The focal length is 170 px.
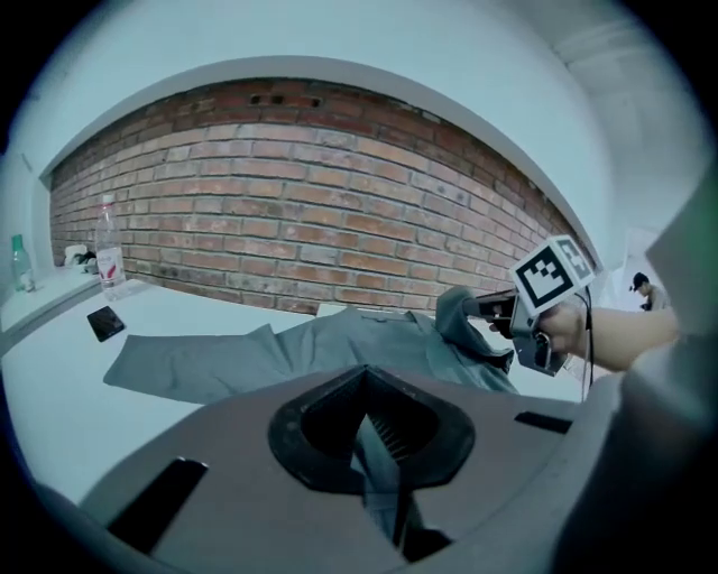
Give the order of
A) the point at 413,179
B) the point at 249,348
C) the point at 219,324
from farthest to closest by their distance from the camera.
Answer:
the point at 413,179
the point at 219,324
the point at 249,348

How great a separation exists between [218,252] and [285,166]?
0.338 metres

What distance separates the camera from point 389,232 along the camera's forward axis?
0.516 meters

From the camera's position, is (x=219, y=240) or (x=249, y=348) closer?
(x=249, y=348)

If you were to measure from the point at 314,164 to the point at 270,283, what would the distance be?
384 mm

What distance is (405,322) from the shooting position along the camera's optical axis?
497 millimetres

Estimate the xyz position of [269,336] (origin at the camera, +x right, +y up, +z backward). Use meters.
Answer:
(-0.187, -0.104, -0.308)

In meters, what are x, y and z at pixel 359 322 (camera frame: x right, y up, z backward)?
(-0.008, -0.097, -0.433)

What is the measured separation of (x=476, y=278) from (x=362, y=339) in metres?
0.569

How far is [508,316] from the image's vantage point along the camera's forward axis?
0.194 metres

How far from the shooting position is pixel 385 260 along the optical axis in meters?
0.544

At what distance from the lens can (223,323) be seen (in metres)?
0.336

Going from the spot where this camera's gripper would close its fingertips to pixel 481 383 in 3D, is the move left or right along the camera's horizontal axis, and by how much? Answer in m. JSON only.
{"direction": "right", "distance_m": 0.236}

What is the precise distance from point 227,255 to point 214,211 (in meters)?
0.143

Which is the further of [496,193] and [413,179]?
[496,193]

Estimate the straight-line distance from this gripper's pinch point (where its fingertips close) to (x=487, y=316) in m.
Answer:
0.218

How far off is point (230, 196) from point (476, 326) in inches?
36.81

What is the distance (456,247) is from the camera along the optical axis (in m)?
0.573

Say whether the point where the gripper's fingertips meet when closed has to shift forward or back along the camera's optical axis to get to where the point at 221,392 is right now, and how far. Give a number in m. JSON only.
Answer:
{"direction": "forward", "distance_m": 0.071}

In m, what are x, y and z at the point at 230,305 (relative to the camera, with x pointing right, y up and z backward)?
(-0.381, -0.059, -0.413)

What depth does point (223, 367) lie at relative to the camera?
0.222 meters

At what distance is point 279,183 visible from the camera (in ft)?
1.352

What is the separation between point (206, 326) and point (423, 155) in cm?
77.2

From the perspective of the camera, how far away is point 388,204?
486 mm

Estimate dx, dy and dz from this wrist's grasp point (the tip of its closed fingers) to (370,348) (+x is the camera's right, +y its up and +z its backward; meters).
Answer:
(0.009, -0.079, -0.232)

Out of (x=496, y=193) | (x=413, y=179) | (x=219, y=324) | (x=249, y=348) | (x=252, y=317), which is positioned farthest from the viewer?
(x=496, y=193)

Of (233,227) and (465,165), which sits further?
(465,165)
